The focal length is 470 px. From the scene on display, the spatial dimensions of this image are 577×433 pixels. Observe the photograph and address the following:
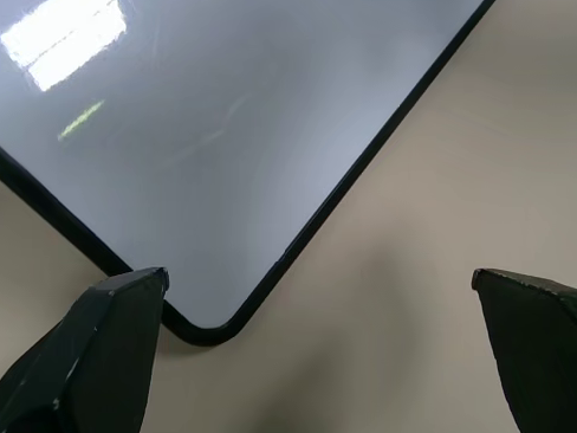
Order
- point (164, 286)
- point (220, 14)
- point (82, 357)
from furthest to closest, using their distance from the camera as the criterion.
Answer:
point (220, 14), point (164, 286), point (82, 357)

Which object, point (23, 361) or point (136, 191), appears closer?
point (23, 361)

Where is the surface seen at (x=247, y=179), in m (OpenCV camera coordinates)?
(-0.011, -0.010, 0.129)

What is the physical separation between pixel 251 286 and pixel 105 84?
6.2 cm

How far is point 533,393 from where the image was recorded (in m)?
0.080

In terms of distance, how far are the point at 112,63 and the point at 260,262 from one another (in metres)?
0.062

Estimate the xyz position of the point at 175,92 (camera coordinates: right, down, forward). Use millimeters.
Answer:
(-29, -31, 121)

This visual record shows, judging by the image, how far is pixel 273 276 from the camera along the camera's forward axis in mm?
133

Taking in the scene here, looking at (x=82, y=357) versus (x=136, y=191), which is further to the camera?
(x=136, y=191)

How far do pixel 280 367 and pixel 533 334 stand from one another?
2.61 inches

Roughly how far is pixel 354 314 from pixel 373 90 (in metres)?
0.074

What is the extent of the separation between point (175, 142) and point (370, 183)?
0.066m

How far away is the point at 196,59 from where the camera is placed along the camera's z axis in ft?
0.407

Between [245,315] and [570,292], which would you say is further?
[245,315]

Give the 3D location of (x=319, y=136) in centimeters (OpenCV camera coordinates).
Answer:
(0.9, -2.4, 14.3)

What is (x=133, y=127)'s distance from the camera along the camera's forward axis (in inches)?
4.48

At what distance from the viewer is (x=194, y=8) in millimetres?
124

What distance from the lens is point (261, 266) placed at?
13.0 cm

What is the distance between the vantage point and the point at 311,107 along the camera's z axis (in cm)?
14.2

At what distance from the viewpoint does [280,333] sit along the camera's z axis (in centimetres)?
12.8

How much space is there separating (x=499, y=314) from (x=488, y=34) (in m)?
0.142

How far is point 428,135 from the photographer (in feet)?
0.553

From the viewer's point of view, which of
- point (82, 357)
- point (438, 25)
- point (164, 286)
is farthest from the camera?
point (438, 25)
